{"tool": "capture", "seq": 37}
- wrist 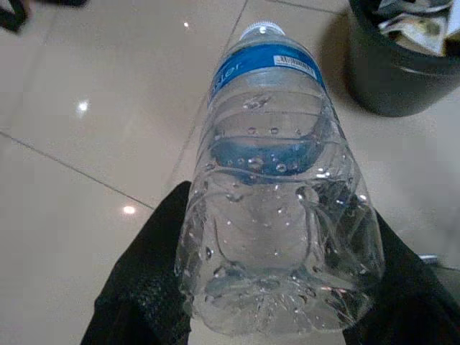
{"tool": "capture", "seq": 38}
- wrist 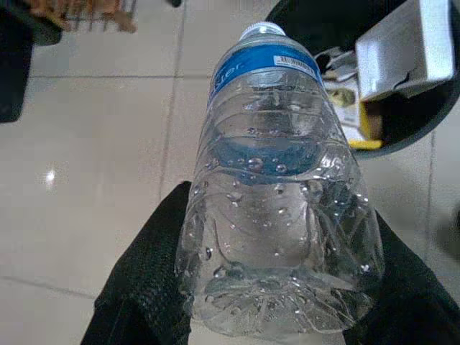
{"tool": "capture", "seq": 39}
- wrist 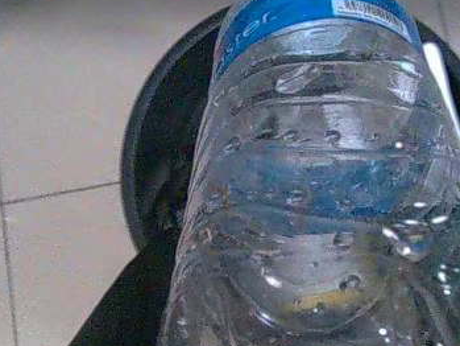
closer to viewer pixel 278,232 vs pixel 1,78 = pixel 278,232
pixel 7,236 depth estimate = 64.4 centimeters
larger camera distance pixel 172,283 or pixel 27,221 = pixel 27,221
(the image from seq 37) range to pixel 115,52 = 80.9 centimeters
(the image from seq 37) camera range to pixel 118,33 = 81.5 centimeters
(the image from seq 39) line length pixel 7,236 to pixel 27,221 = 3.2 centimeters
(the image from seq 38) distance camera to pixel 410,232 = 57.5 centimeters
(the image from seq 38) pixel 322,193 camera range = 7.4 centimeters
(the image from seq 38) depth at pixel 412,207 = 57.7 centimeters
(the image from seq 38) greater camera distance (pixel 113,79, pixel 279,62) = pixel 113,79
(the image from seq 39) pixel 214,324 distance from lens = 6.6 centimeters
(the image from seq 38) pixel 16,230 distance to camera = 79.5 centimeters
